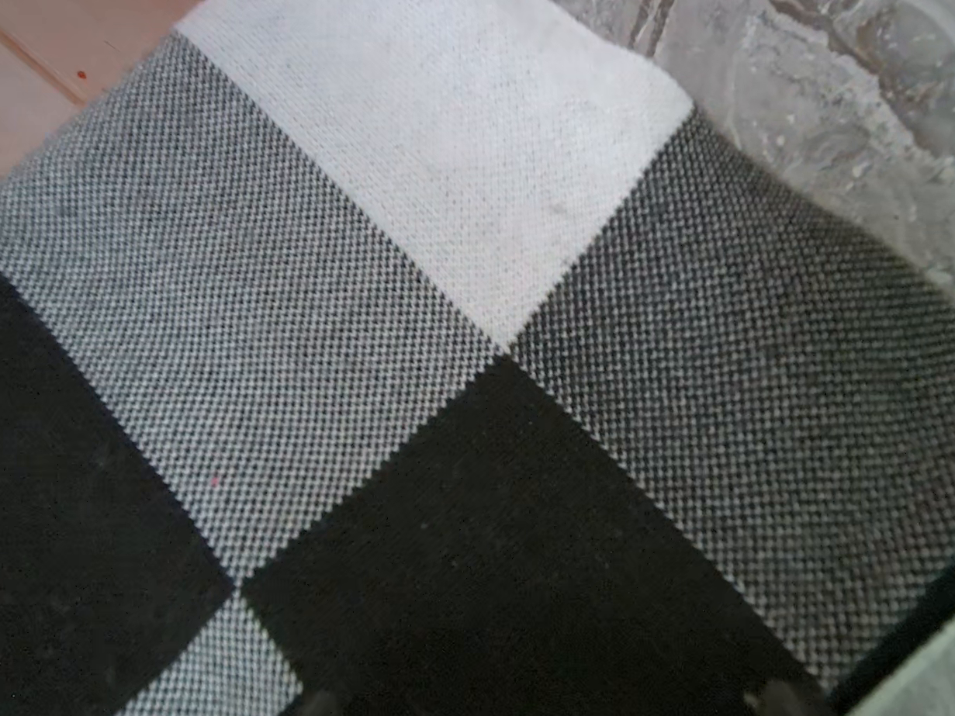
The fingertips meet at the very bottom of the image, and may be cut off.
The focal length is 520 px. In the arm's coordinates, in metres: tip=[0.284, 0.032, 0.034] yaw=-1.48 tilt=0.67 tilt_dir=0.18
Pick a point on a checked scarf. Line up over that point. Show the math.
Checked scarf: at (302, 296)
Where the gripper would land: (556, 684)
Offset right in the image ≈ -0.061 m
Offset up in the image ≈ 0.080 m
Image right, in the arm's axes = (cos(yaw), sin(yaw)) = (cos(-1.48), sin(-1.48)) = (0.091, -0.996)
Image up, in the arm's axes = (-sin(yaw), cos(yaw)) = (0.996, 0.091)
Move = offset right × image right + offset up × image up = -0.061 × (0.091, -0.996) + 0.080 × (0.996, 0.091) = (0.074, 0.068) m
Target = tip + move = (0.284, 0.032) + (0.074, 0.068) = (0.358, 0.100) m
Length of the move = √(0.074² + 0.068²) = 0.100 m
Lined up before moving (within 0.02 m)? 0.100 ≥ 0.02, so no
